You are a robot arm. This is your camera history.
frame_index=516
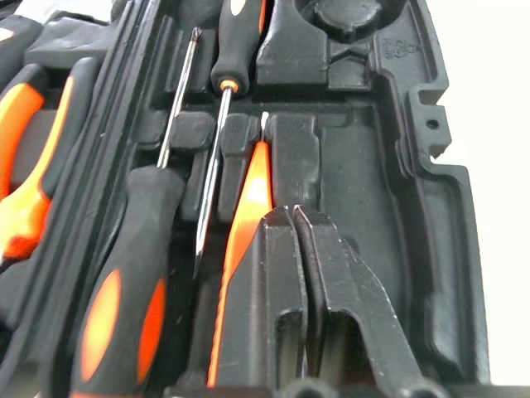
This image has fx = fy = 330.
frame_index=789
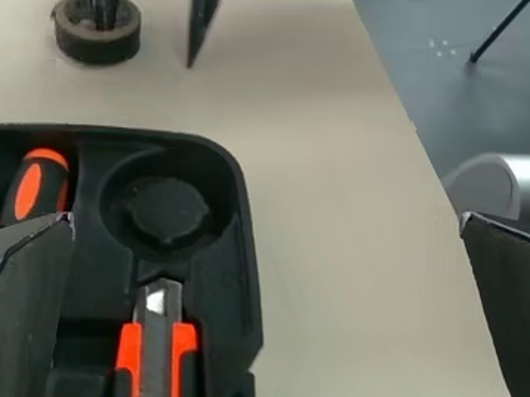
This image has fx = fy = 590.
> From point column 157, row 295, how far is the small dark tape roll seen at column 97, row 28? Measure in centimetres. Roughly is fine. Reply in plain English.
Between point column 157, row 295 and the small dark tape roll seen at column 97, row 28, the distance is 18 centimetres.
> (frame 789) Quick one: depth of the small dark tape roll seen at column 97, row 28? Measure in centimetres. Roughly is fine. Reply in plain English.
From the lens, the small dark tape roll seen at column 97, row 28 is about 34 centimetres away.
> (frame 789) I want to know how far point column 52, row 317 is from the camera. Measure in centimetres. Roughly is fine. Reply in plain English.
Measured from the camera, point column 52, row 317 is 9 centimetres away.
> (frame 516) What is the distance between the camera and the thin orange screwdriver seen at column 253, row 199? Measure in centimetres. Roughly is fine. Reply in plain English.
Relative to the camera, the thin orange screwdriver seen at column 253, row 199 sits at a depth of 13 centimetres.
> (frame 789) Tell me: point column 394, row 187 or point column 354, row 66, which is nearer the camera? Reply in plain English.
Checking point column 394, row 187 against point column 354, row 66, the one with less depth is point column 394, row 187.
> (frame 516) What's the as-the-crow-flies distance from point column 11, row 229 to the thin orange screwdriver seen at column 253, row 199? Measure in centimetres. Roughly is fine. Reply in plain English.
The direct distance between point column 11, row 229 and the thin orange screwdriver seen at column 253, row 199 works out to 10 centimetres.
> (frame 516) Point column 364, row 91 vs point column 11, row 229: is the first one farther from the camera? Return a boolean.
true
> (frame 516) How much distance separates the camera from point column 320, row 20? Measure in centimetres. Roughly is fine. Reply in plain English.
Relative to the camera, point column 320, row 20 sits at a depth of 17 centimetres.
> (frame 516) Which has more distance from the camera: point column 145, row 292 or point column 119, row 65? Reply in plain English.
Comparing point column 145, row 292 and point column 119, row 65, the more distant object is point column 119, row 65.
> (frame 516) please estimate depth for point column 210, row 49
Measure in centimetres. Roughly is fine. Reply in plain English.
The estimated depth of point column 210, row 49 from the camera is 17 centimetres.
